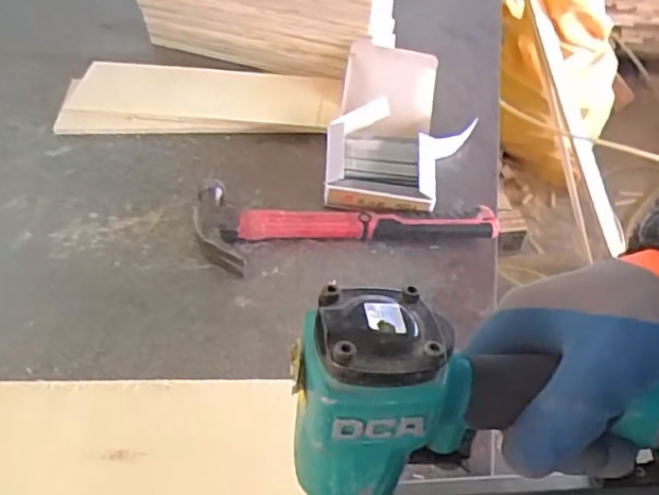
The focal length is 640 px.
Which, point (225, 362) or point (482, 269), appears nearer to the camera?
point (225, 362)

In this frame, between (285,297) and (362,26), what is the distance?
416 millimetres

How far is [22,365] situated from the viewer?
0.562 metres

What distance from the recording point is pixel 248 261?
0.659m

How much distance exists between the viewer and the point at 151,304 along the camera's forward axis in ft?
2.021

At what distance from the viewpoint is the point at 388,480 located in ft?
0.924

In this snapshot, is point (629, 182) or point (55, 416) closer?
point (55, 416)

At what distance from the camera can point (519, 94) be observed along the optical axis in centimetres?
164.7

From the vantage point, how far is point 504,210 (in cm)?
174.6

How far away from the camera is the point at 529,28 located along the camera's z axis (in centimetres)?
166.7

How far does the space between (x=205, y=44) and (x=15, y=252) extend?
1.414 ft

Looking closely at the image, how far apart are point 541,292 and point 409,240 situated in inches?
15.01

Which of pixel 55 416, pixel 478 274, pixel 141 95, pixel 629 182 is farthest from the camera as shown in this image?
pixel 629 182

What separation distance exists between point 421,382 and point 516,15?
165.9 cm

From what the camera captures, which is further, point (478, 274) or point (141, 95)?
point (141, 95)

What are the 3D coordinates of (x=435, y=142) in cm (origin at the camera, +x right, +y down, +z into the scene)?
(13.1, -12.9, 78.6)

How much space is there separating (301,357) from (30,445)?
215mm

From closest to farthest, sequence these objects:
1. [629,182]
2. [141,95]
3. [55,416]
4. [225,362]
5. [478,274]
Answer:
[55,416] → [225,362] → [478,274] → [141,95] → [629,182]

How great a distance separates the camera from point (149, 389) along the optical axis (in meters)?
0.415

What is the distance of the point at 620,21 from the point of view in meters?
2.239

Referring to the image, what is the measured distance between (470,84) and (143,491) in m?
0.752

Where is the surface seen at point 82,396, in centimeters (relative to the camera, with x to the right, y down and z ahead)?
(-16.0, 9.7, 41.2)

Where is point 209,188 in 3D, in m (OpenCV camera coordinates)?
(-0.133, -0.065, 0.706)
